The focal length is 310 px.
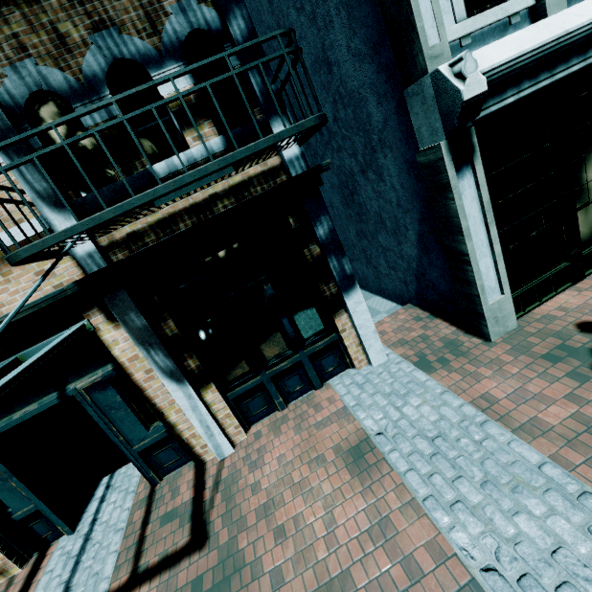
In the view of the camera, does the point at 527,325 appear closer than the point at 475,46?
No

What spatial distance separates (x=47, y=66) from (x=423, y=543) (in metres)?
6.34

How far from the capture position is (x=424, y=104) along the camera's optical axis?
3.80m

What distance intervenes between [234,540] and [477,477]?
2.84 meters

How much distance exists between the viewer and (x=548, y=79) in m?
3.88

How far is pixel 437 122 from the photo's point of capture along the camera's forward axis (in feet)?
12.3

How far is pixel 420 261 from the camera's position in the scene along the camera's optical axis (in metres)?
5.69

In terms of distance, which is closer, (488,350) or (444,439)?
(444,439)

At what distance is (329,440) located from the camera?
4346 millimetres

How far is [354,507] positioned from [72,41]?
241 inches

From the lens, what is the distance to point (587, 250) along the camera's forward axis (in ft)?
16.3

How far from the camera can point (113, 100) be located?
259 cm

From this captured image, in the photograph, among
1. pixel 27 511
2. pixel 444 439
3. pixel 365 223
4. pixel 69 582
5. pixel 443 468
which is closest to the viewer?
pixel 443 468

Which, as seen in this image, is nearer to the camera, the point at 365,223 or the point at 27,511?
the point at 27,511

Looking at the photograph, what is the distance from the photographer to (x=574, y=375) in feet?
11.9

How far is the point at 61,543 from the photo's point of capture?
15.7ft

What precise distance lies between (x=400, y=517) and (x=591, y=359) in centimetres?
302

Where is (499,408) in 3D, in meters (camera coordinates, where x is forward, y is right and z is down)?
(3.66, 2.45, 1.36)

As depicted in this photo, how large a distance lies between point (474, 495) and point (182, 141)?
531cm

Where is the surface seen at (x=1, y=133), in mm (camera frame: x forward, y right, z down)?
(3411, -3237, -1784)

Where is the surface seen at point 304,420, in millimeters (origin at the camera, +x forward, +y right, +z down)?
(4954, 138, 2019)

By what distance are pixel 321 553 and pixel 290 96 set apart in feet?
27.8

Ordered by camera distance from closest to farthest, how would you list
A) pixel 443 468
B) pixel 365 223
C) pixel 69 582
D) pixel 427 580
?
1. pixel 427 580
2. pixel 443 468
3. pixel 69 582
4. pixel 365 223
